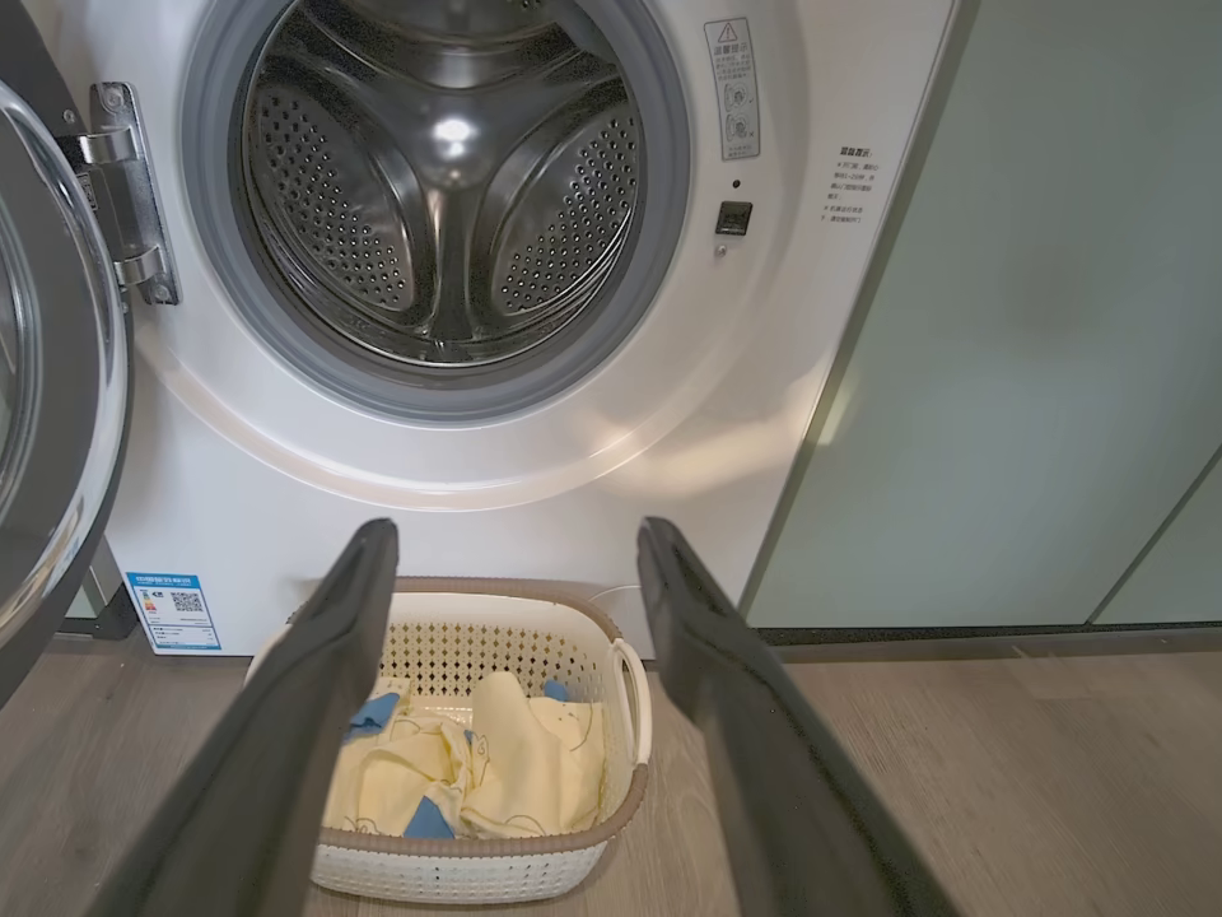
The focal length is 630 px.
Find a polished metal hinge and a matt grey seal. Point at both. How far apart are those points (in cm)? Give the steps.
Polished metal hinge: pixel (134, 190), depth ≈ 39.4 cm
Matt grey seal: pixel (209, 256), depth ≈ 42.4 cm
Gap across the image ≈ 5.0 cm
Depth gap = 42.4 - 39.4 = 3.0 cm
Straight-line distance = √(gap across the image² + depth gap²) = √(5.0² + 3.0²) = 5.8 cm
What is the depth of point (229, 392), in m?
0.485
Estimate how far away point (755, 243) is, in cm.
43.4
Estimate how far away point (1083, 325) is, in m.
0.467
